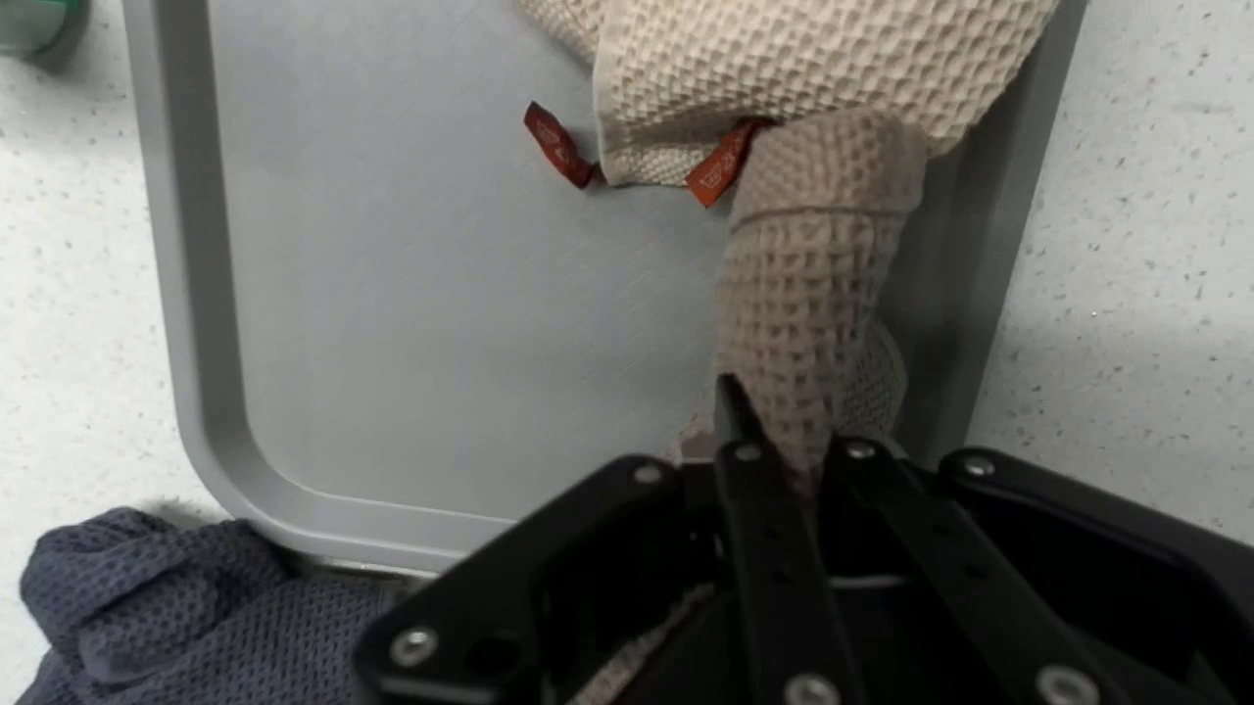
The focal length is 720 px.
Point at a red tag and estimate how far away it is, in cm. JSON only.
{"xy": [554, 140], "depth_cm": 23.6}
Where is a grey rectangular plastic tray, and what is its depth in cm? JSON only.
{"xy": [442, 339], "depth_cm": 28.4}
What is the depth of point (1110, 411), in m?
0.270
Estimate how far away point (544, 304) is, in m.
0.275
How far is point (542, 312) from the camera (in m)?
0.276
